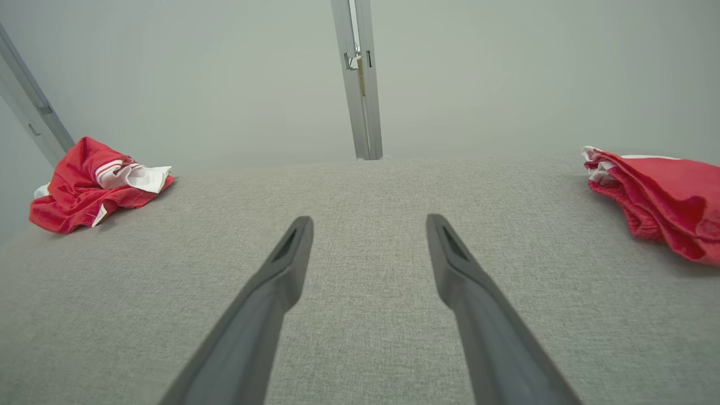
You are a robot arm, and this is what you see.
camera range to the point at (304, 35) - 0.644 m.
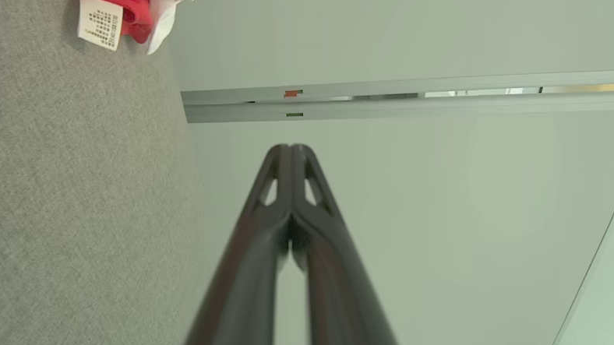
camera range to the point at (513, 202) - 0.937 m.
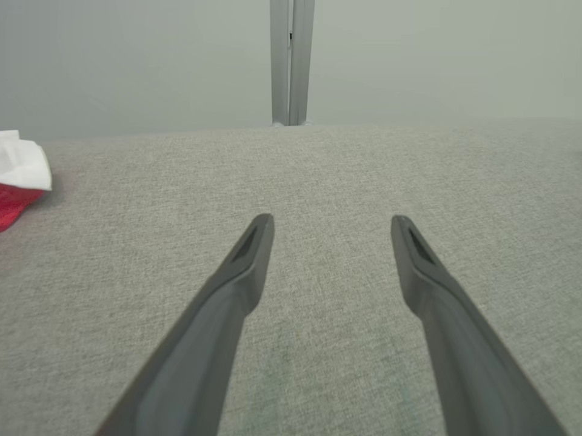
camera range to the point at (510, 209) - 0.214 m.
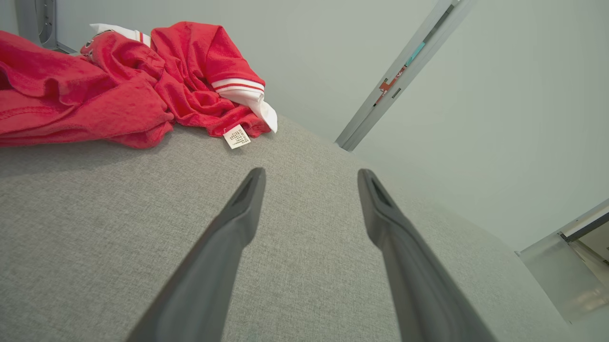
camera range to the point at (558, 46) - 0.595 m.
